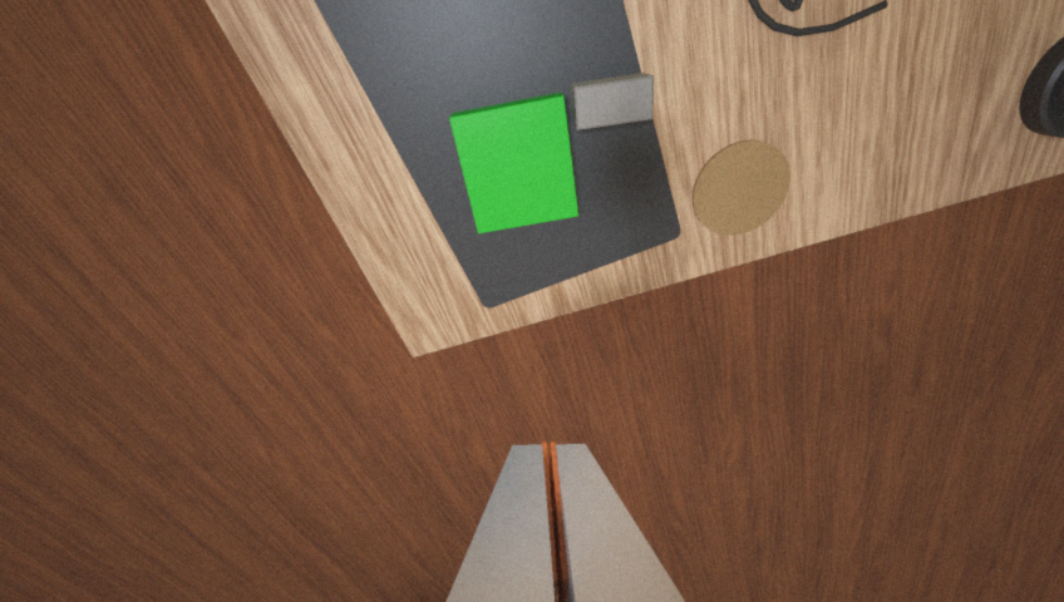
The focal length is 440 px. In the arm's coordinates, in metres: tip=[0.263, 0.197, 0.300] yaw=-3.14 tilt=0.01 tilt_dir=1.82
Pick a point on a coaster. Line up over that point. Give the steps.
Coaster: pixel (740, 187)
Going straight down, the gripper lands at: (525, 174)
Gap right in the image ≈ 0.200 m
Gap up in the image ≈ -0.018 m
Image right, in the arm's axes = (cos(yaw), sin(yaw)) = (cos(-3.14), sin(-3.14)) = (-1.000, -0.002)
Image up, in the arm's axes = (-sin(yaw), cos(yaw)) = (0.002, -1.000)
Move = gap right · image right + gap up · image up = 0.200 · (-1.000, -0.002) + (-0.018) · (0.002, -1.000) = (-0.200, 0.018) m
Goal = tip + move = (0.263, 0.197) + (-0.200, 0.018) = (0.063, 0.215) m
Length of the move = √((-0.200)² + 0.018²) = 0.201 m
Lined up to begin with (within 0.02 m)? 0.201 ≥ 0.02, so no
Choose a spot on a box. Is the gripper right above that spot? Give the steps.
Box: pixel (517, 162)
Going straight down, the gripper lands at: (525, 174)
Gap right in the image ≈ -0.007 m
Gap up in the image ≈ 0.010 m
Image right, in the arm's axes = (cos(yaw), sin(yaw)) = (cos(-3.14), sin(-3.14)) = (-1.000, -0.002)
Image up, in the arm's axes = (-sin(yaw), cos(yaw)) = (0.002, -1.000)
Move = gap right · image right + gap up · image up = -0.007 · (-1.000, -0.002) + 0.010 · (0.002, -1.000) = (0.007, -0.010) m
Goal = tip + move = (0.263, 0.197) + (0.007, -0.010) = (0.270, 0.187) m
Length of the move = √(0.007² + (-0.010)²) = 0.012 m
Lined up (within 0.02 m)? 0.012 < 0.02, so yes
